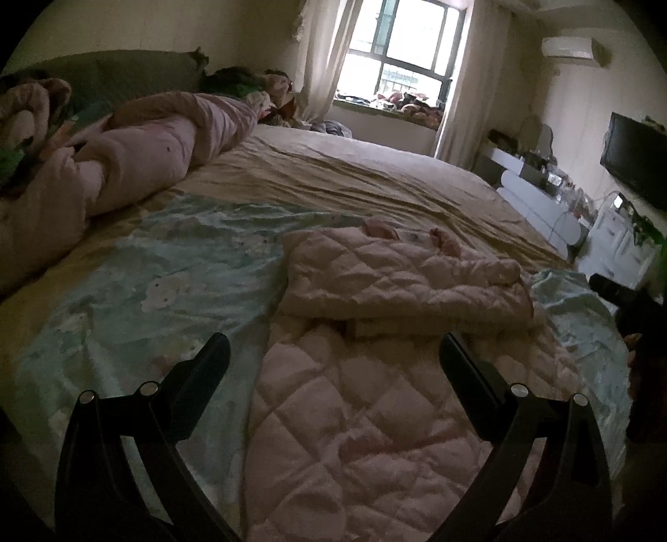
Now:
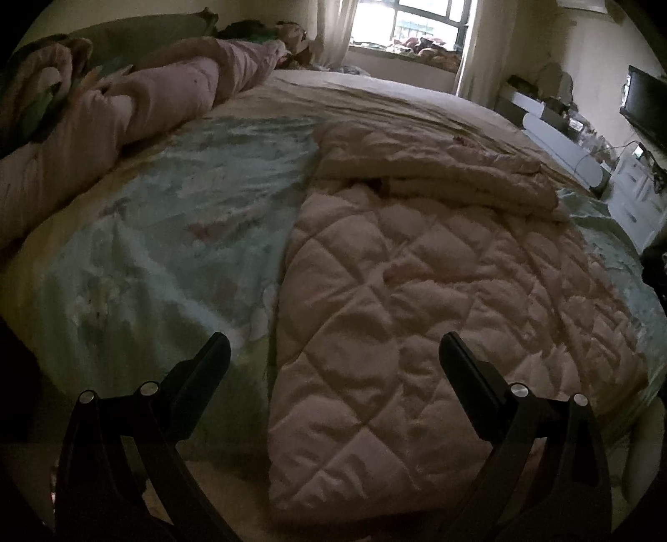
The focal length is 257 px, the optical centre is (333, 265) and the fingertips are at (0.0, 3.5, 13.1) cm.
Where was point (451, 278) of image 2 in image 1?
[404, 446]
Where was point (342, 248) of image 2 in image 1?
[300, 428]
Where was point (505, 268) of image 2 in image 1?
[461, 419]
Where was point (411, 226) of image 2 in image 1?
[372, 388]
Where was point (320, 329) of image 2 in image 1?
[281, 504]
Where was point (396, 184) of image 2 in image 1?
[363, 327]
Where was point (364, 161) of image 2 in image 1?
[330, 303]
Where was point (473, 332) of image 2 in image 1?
[415, 499]
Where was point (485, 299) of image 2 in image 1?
[433, 465]
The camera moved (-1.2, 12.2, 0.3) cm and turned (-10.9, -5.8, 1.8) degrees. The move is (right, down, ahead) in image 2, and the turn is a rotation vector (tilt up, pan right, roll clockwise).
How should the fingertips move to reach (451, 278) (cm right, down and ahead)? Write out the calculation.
Match in image 1: (404, 446)
Lens distortion: too large to triangulate
Depth by eye: about 21.1 cm
Right of the camera: about 10.5 cm
Down from the camera: about 1.2 cm
Offset = (right, down, depth) - fingertips = (10.5, 1.2, 21.1) - (0.0, 3.5, 13.1) = (10.5, -2.3, 8.0) cm
If I closed now, would that point be between the fingertips? no
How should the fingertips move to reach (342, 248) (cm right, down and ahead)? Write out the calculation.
Match in image 1: (300, 428)
Lens distortion: too large to triangulate
Depth by eye: about 21.5 cm
Right of the camera = (x - centre x) * depth / focal length = (342 - 333) * 21.5 / 257 = 0.8 cm
Down from the camera = (y - centre y) * depth / focal length = (248 - 265) * 21.5 / 257 = -1.4 cm
Offset = (right, down, depth) - fingertips = (0.8, -1.4, 21.5) - (0.0, 3.5, 13.1) = (0.8, -4.9, 8.4) cm
If I closed now, would that point be between the fingertips? no
